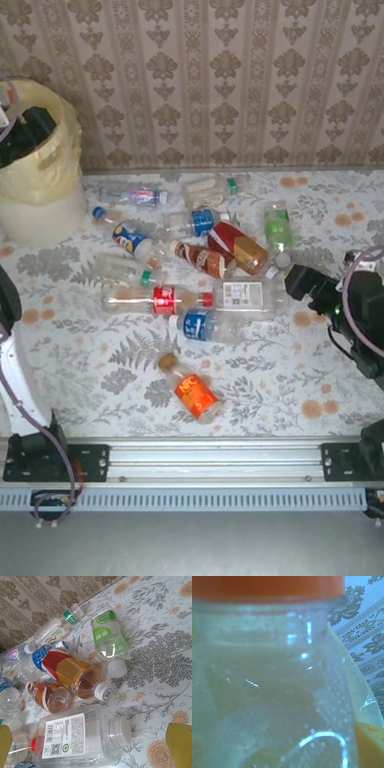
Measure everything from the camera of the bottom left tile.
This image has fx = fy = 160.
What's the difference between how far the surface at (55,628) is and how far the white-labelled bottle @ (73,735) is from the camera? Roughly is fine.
Roughly 8 inches.
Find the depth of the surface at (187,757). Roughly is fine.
Roughly 3 inches.
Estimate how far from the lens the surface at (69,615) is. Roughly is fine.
Roughly 17 inches.
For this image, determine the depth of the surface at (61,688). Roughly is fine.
Roughly 12 inches.
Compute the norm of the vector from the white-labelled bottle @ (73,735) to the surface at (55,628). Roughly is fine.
Roughly 12 inches.
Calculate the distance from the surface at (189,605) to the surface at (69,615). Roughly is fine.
Roughly 11 inches.
